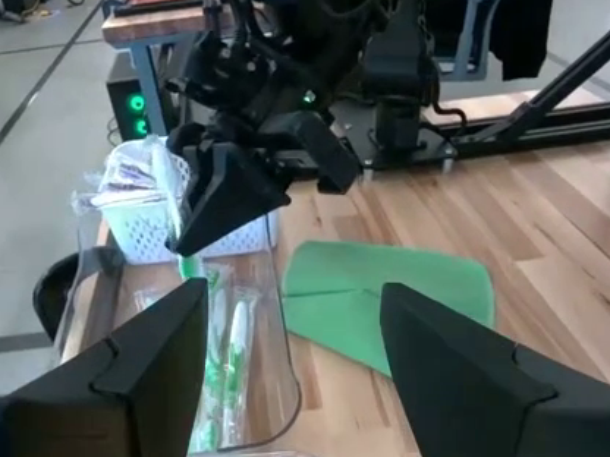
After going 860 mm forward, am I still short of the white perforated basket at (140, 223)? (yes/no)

no

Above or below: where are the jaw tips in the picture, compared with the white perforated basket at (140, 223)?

In the picture, the jaw tips are below the white perforated basket at (140, 223).

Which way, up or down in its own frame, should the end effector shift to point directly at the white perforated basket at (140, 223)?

It's down.

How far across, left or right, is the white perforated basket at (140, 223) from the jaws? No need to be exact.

Close to 129 mm to the left.

